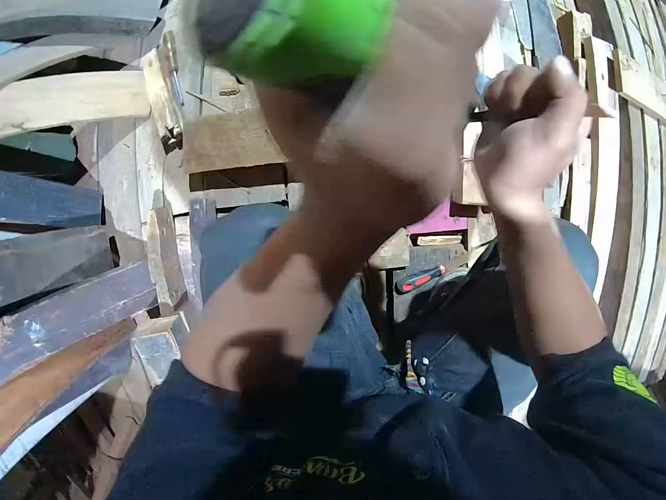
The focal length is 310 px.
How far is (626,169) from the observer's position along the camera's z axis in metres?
0.469

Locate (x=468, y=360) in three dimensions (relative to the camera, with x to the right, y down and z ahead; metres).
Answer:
(0.171, 0.145, 0.360)

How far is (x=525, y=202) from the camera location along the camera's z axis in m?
0.188

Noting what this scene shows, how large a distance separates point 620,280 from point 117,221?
1239 mm

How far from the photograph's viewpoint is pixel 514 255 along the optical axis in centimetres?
22.2

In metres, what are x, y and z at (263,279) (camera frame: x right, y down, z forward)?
(-0.035, 0.015, 0.157)

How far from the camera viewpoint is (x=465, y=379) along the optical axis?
1.189ft

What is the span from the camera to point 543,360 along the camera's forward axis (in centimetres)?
24.6

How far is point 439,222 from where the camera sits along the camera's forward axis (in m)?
0.635

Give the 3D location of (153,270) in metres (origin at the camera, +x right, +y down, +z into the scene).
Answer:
(-0.385, 0.046, 0.588)

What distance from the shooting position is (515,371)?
0.324 metres

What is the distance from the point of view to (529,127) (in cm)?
14.7

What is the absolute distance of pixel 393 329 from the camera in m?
0.691
